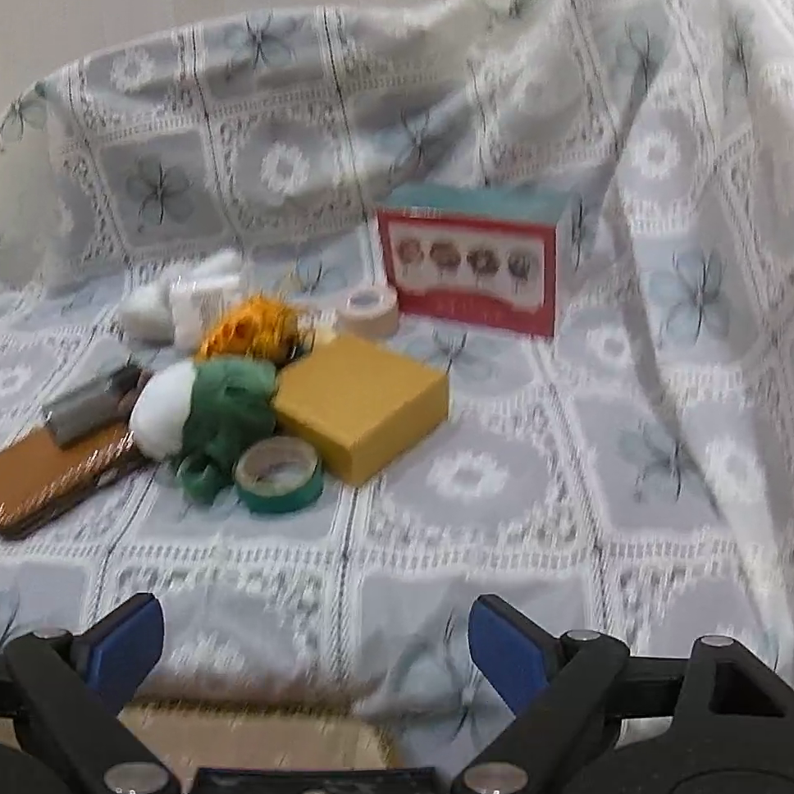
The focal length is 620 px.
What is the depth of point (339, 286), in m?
0.54
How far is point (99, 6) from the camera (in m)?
0.46
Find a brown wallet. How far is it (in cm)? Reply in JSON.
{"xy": [55, 476], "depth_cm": 34.4}
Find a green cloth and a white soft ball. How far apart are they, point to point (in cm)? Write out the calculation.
Green cloth: pixel (227, 415), depth ≈ 33.3 cm
White soft ball: pixel (163, 411), depth ≈ 32.6 cm
Offset across the image ≈ 3.4 cm
Depth offset = 33.3 - 32.6 = 0.7 cm
Straight-line distance = sqrt(offset across the image^2 + depth offset^2) = sqrt(3.4^2 + 0.7^2) = 3.5 cm
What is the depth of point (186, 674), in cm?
27.0
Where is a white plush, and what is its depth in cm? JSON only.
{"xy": [178, 300], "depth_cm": 45.5}
